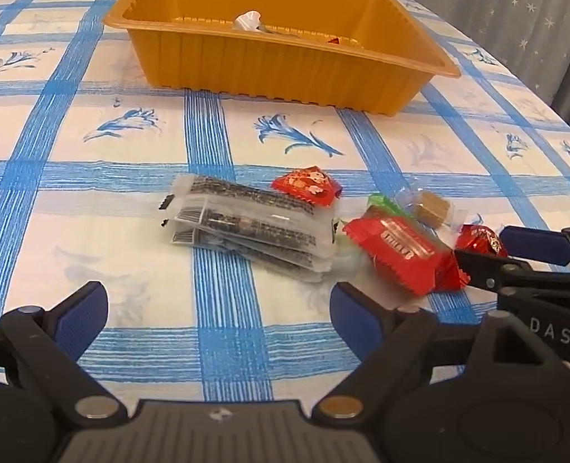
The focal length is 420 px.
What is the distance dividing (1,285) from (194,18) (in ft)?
1.19

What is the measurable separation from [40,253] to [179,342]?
0.271 feet

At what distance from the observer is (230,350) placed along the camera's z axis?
170mm

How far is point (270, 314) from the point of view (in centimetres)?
18.8

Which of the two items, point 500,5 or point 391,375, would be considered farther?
point 500,5

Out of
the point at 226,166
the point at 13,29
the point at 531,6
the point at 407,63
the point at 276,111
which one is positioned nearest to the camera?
the point at 226,166

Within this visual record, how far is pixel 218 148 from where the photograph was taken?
26.3cm

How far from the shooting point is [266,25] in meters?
0.42

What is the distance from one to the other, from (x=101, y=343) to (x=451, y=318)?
0.17 metres

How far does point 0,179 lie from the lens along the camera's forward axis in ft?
0.66

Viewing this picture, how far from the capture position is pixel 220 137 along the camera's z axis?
0.27 metres

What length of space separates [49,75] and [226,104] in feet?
0.51

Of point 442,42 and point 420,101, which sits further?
point 442,42

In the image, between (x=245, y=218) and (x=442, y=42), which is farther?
(x=442, y=42)

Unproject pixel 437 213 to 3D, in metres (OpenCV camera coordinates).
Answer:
(0.095, -0.009, 0.247)

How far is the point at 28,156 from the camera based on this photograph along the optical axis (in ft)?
0.72

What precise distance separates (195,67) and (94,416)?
27.7cm

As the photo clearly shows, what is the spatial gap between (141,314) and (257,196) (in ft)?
0.27

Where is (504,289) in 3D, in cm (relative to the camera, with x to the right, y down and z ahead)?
(9.5, 2.7, 16.0)

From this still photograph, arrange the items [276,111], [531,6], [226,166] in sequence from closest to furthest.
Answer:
[226,166] < [276,111] < [531,6]

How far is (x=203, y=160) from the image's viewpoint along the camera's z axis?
0.25 metres

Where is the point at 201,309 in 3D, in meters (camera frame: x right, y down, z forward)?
(-0.036, 0.035, 0.181)

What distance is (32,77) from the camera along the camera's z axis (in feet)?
0.93
